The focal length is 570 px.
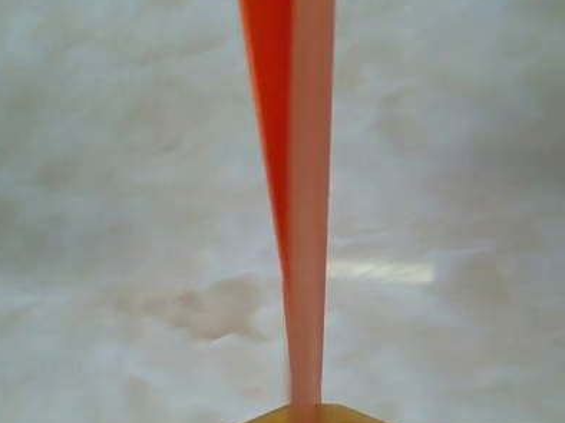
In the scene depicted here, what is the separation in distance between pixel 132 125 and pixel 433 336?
160mm

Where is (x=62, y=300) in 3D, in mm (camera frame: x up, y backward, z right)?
(-42, -270, -103)

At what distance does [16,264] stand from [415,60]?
210 millimetres

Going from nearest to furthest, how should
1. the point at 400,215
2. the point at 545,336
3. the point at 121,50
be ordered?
1. the point at 545,336
2. the point at 400,215
3. the point at 121,50

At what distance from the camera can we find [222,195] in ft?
0.791

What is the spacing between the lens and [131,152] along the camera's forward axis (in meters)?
0.259

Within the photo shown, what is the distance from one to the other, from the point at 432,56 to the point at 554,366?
0.121 metres

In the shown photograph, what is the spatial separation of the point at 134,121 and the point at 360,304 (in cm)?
13.1

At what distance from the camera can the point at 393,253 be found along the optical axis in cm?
21.4

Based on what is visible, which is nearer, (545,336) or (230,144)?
(545,336)

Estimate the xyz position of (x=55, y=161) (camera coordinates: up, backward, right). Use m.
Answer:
(0.024, -0.275, -0.108)

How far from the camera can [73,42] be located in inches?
10.80

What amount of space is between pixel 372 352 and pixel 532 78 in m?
0.117

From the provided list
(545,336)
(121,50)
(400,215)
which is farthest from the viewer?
(121,50)

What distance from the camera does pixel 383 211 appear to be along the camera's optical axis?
8.50 inches

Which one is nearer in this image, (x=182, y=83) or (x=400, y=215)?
(x=400, y=215)

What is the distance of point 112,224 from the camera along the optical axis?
0.261 metres

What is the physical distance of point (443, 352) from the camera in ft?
0.672

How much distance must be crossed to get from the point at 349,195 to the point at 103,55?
0.136m

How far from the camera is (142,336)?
9.94 inches

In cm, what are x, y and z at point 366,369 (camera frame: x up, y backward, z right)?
(-6.1, -21.5, 3.2)

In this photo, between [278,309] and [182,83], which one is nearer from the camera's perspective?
[278,309]

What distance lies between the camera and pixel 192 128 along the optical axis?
24.8cm
